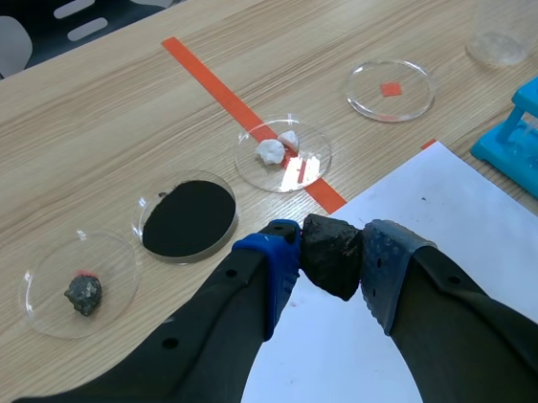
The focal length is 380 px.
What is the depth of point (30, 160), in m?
0.368
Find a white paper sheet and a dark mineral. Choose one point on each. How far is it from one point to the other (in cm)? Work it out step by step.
White paper sheet: pixel (330, 385), depth ≈ 25.2 cm
Dark mineral: pixel (330, 248), depth ≈ 14.9 cm
Gap in the image plane ≈ 9.7 cm
Depth gap = 25.2 - 14.9 = 10.3 cm
Distance = √(gap in the image plane² + depth gap²) = √(9.7² + 10.3²) = 14.1 cm
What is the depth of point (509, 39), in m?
0.383
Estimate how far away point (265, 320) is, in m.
0.125
